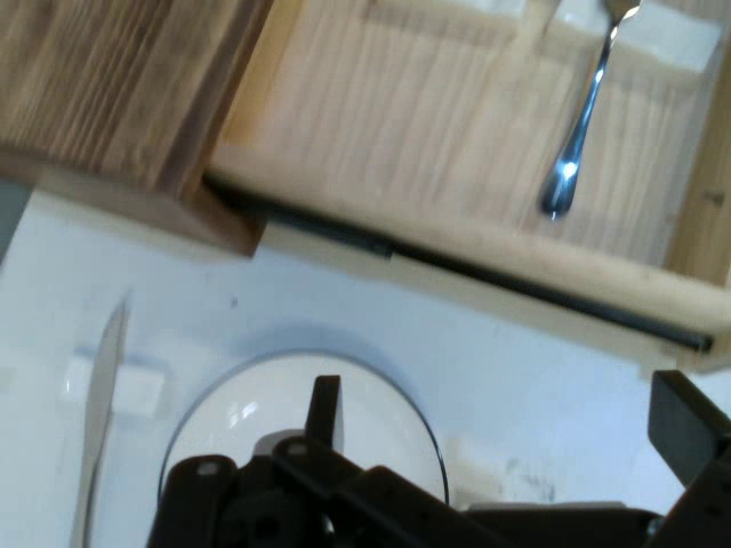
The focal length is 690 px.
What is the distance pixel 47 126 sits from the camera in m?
0.391

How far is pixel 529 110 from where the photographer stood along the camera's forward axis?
47.3 cm

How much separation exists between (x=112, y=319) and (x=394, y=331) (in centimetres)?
20.5

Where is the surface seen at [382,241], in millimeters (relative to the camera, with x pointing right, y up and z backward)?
(10, 19, -417)

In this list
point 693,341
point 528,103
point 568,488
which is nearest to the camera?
point 693,341

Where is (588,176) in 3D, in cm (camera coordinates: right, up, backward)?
(14.8, 6.4, -46.1)

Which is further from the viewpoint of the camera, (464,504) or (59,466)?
(59,466)

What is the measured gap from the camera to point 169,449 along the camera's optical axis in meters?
0.469

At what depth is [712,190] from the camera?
42.1cm

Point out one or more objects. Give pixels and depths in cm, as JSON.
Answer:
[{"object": "knife", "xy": [101, 389], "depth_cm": 47.8}, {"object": "fork", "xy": [577, 136], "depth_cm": 45.9}, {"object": "plate", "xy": [377, 394], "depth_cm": 45.3}]

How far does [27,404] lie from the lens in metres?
0.493

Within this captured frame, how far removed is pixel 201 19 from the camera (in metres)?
0.394

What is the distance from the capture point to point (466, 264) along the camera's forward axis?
409 mm

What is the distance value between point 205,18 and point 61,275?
23.3 centimetres

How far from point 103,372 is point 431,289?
23.5 centimetres

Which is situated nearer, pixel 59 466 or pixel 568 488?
pixel 568 488

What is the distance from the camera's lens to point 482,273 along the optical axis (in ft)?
1.350

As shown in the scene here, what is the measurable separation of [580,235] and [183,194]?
0.254 meters
